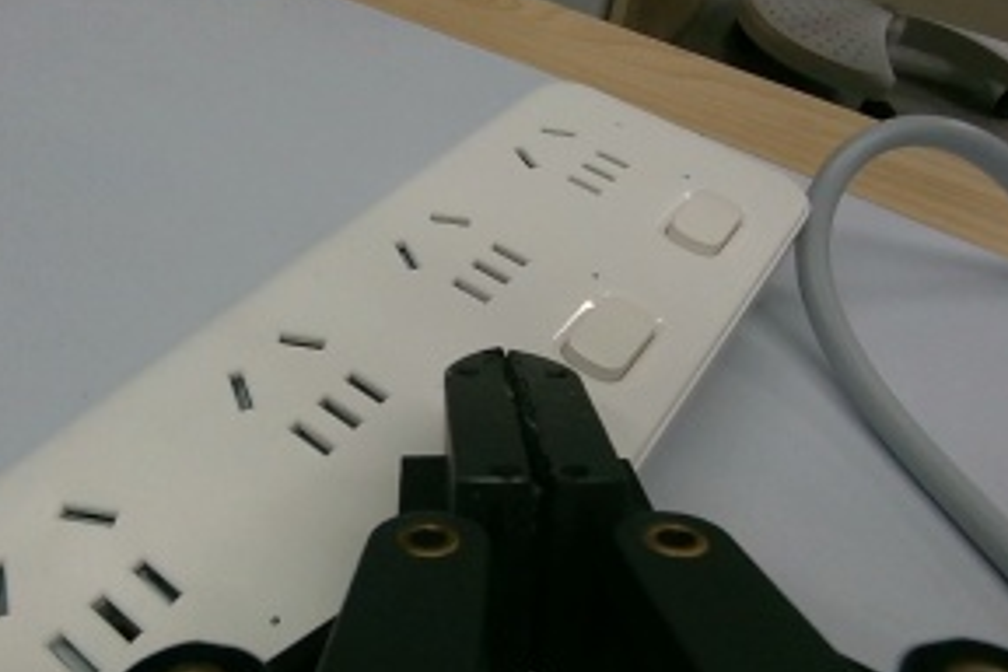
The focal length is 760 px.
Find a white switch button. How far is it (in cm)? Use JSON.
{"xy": [607, 334], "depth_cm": 13.0}
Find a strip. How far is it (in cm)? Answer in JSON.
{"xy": [274, 460], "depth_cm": 10.9}
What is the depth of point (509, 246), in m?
0.143
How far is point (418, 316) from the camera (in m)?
0.130
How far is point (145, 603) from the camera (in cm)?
9.4
